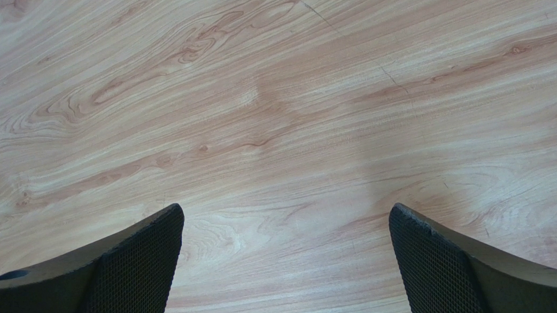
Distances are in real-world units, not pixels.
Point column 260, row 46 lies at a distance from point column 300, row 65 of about 4.6 centimeters.
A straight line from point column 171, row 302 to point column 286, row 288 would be 12.3 centimeters long.
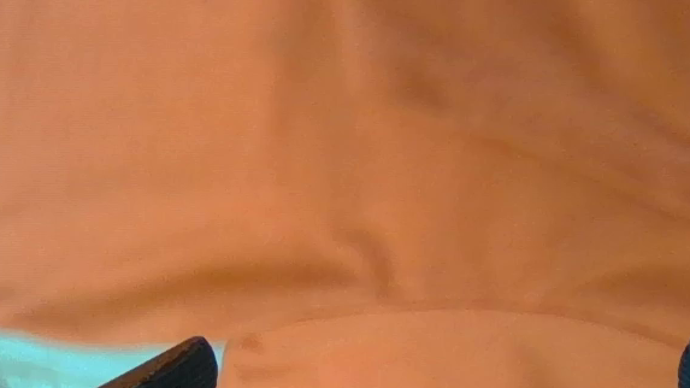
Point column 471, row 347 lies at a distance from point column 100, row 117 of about 14.7 centimeters.
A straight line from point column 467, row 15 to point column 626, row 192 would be 6.5 centimeters long.
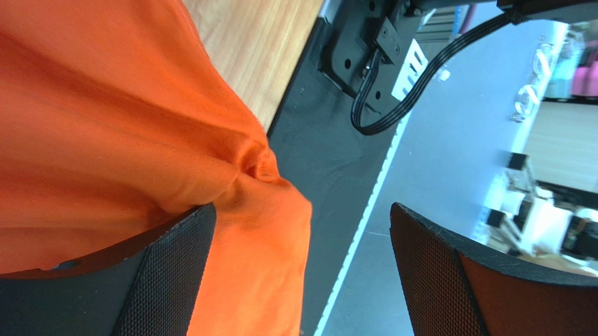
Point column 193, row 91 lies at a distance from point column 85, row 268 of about 8.4 centimeters.
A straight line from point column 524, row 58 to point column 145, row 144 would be 54.6 centimeters long.
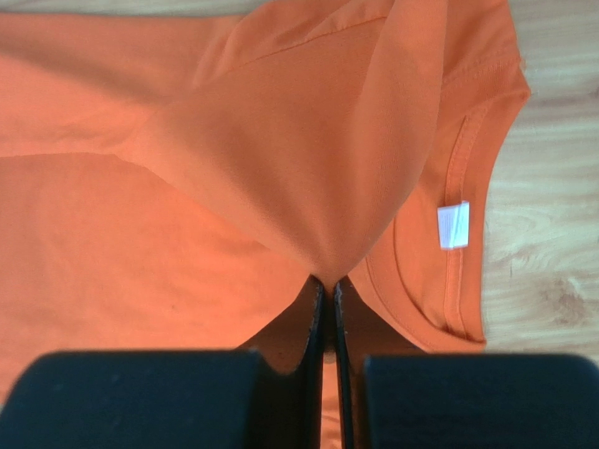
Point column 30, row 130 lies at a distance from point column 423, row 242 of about 28.8 centimeters.
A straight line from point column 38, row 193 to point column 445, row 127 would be 29.9 centimeters long.
